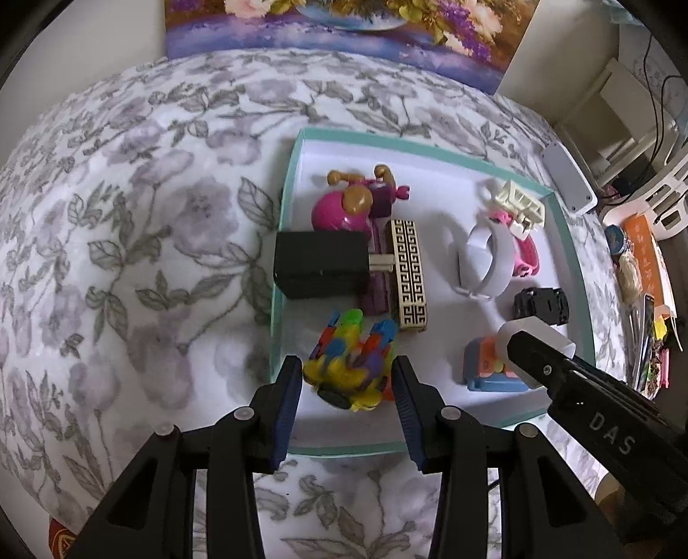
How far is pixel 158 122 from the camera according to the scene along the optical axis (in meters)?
0.206

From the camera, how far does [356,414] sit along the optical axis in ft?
0.507

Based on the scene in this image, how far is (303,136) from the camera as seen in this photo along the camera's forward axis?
0.195 m

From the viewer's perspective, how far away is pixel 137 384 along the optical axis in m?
0.135

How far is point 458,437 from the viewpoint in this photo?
0.061 m

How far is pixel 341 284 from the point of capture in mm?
152

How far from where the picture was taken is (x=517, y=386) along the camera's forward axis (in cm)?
15.9

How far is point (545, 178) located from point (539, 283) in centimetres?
19.9

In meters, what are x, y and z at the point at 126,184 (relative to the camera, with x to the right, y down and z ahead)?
(-0.208, -0.095, 0.184)

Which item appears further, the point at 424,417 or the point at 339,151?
the point at 339,151

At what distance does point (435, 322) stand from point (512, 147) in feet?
0.994

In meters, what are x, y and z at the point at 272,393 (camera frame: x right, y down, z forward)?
(-0.025, 0.039, 0.086)

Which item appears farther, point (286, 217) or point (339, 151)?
point (339, 151)

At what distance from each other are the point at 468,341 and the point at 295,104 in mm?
286

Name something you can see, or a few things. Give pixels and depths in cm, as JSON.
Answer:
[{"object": "black charger", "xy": [319, 265], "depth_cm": 13.8}, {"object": "gold patterned bar", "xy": [409, 273], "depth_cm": 17.5}, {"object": "multicoloured toy", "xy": [352, 361], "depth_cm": 10.6}, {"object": "floral cloth", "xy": [126, 256], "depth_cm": 16.3}, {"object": "pink figure toy", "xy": [350, 203], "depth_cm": 15.3}]

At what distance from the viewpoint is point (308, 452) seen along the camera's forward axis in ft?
0.392

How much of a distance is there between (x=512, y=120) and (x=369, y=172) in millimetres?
346

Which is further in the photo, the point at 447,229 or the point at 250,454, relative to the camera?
the point at 447,229
